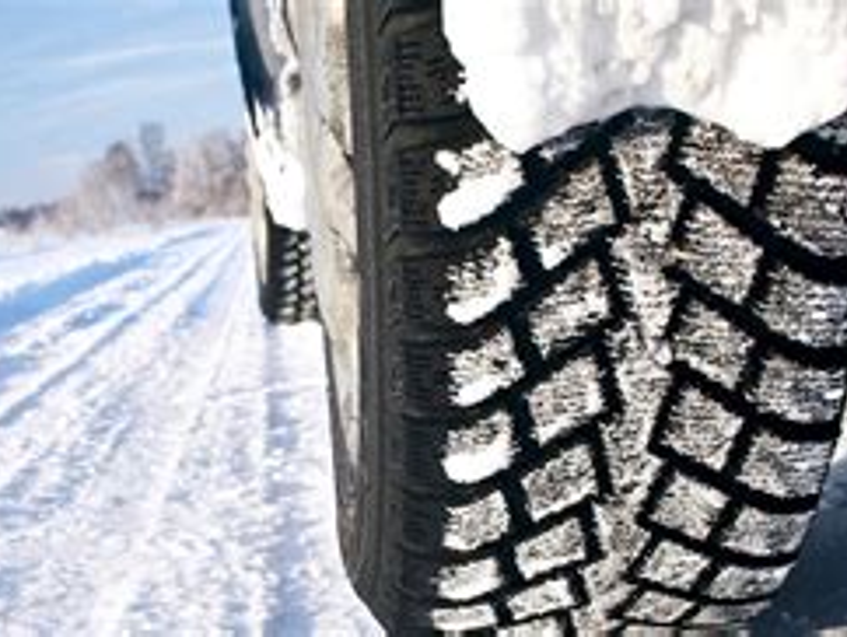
- How far away does the tread block @ (785, 467) sit from the point where this was shot in mm? Number only.
= 883
